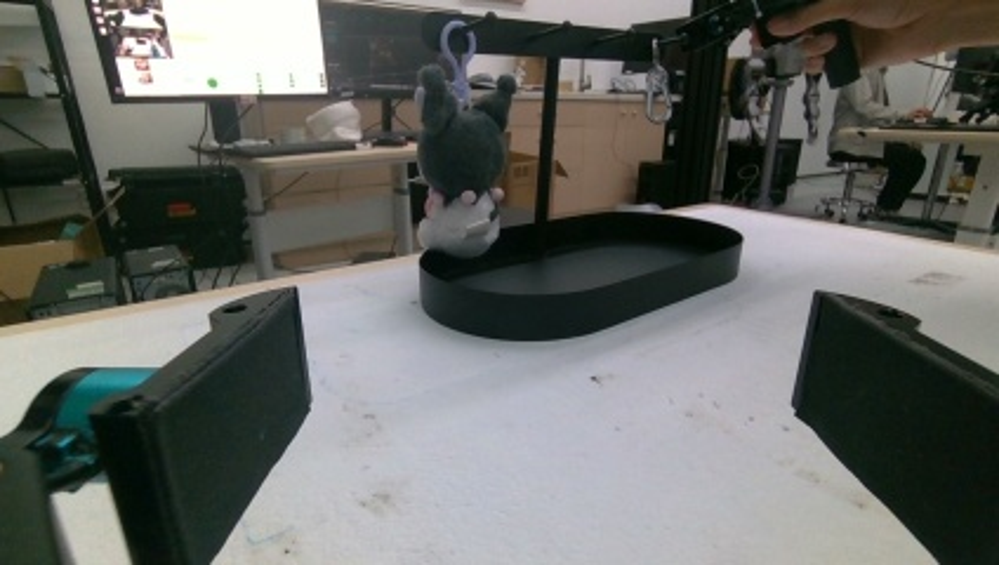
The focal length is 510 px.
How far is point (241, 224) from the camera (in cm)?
248.7
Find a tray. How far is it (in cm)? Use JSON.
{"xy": [578, 274], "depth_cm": 42.6}
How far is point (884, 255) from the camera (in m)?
0.48
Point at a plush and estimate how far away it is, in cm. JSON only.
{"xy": [462, 147], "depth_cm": 33.5}
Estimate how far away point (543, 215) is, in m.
0.45
